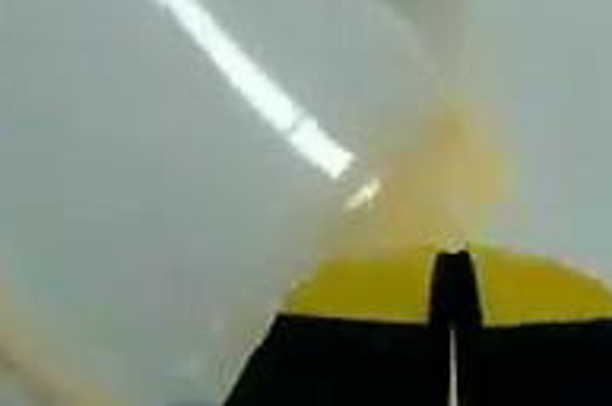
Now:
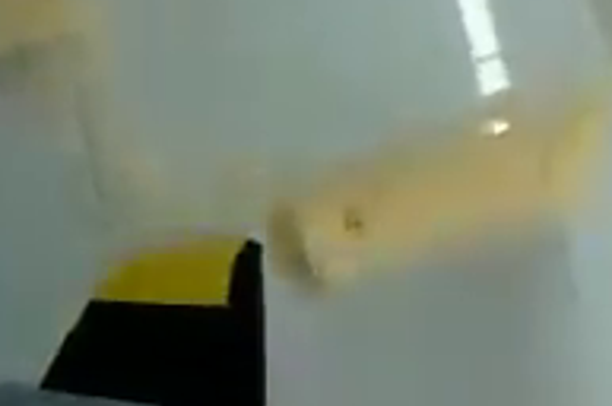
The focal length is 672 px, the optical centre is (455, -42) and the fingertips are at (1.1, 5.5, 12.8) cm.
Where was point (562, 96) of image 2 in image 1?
[419, 125]
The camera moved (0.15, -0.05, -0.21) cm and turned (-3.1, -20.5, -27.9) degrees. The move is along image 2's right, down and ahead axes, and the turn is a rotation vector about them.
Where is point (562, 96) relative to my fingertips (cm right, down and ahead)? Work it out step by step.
Same point in image 1: (419, 125)
Lens distortion: too large to triangulate
Depth: about 14.8 cm
Right of the camera = (x - centre x) * depth / focal length = (562 - 455) * 14.8 / 672 = 2.4 cm
Down from the camera = (y - centre y) * depth / focal length = (96 - (-42)) * 14.8 / 672 = 3.0 cm
Offset = (right, down, depth) - fingertips = (2.4, 3.0, 14.8) - (1.1, 5.5, 12.8) = (1.3, -2.5, 2.0) cm
Between the fingers? no
